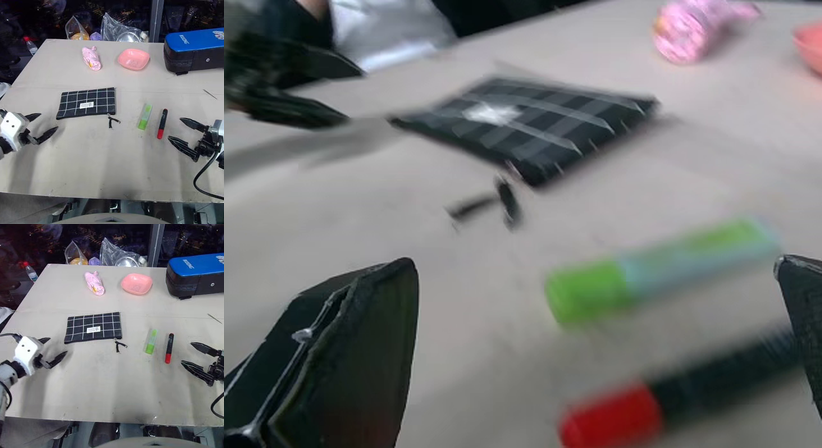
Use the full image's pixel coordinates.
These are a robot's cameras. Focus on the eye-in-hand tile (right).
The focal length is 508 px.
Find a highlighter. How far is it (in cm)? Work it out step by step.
Location: (653, 271)
Edge pixels: (549, 302), (774, 239)
Size in the image = √((774 − 549)² + (302 − 239)²) = 234 px
True size ≈ 11.2 cm
Depth = focal length × true size / size in the image = 508 × 11.2 / 234 = 24.3 cm
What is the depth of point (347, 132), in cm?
49.5
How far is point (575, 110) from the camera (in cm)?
39.3
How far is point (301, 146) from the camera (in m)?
0.481
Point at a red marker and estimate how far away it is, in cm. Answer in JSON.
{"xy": [671, 401], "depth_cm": 17.4}
